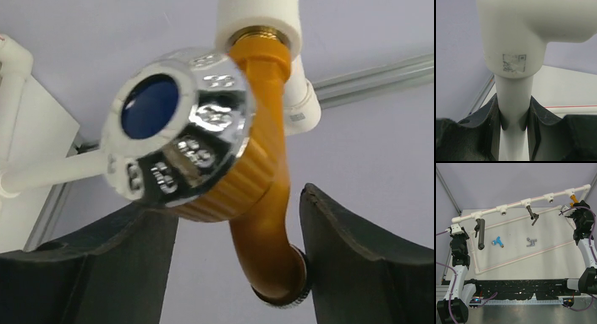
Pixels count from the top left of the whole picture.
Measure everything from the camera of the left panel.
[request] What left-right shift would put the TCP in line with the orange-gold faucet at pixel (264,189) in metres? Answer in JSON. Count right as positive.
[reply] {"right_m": 0.008}
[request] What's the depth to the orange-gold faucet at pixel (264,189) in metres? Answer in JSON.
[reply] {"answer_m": 0.088}
